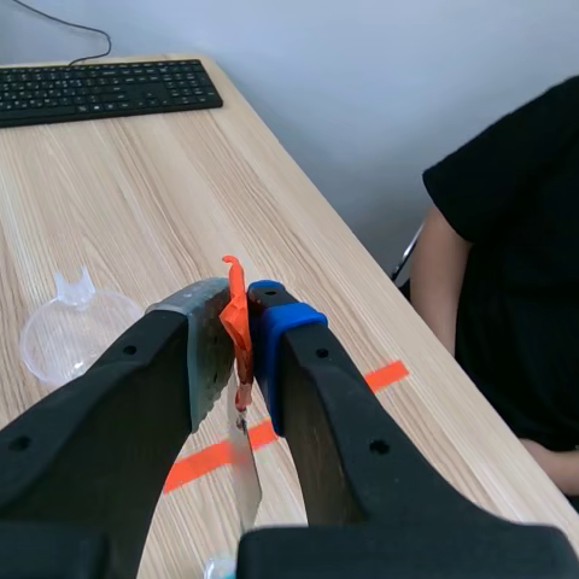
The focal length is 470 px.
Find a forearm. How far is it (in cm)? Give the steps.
Position in the image: (440, 256)
Endpoints: (411, 275), (461, 283)
Apparent size = sqrt((461 - 411)**2 + (283 - 275)**2) = 51 px
Real size ~ 7.6 cm
Depth = focal length * real size / apparent size = 470 * 7.6 / 51 = 70.0 cm
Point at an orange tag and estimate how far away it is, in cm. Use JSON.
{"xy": [234, 316], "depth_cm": 11.3}
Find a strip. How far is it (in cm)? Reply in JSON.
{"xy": [204, 461], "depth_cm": 41.3}
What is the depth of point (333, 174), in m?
0.961
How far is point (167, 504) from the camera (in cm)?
38.5
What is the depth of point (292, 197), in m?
0.649
